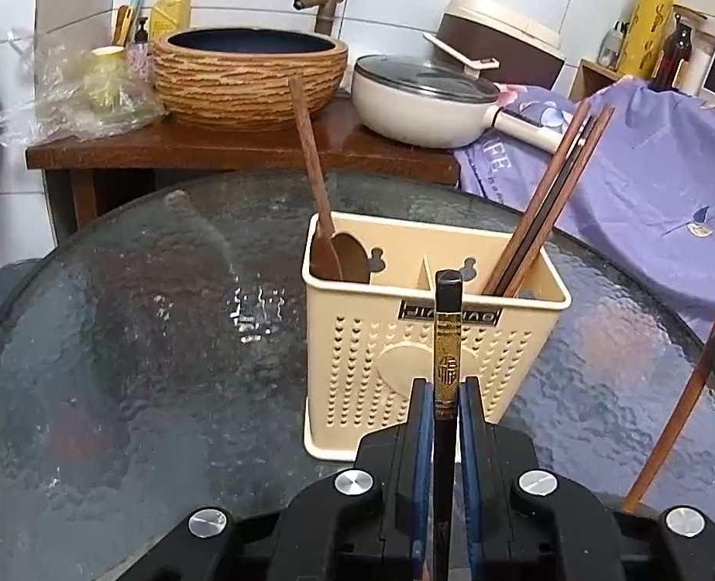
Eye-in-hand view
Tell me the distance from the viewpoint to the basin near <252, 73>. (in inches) 27.4 in.
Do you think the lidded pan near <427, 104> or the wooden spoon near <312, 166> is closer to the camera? The wooden spoon.
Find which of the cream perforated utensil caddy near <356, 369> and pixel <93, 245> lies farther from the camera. Pixel <93, 245>.
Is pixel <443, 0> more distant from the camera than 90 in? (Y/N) N.
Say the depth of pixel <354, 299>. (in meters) 0.234 m.
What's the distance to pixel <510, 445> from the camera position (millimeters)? 90 mm.
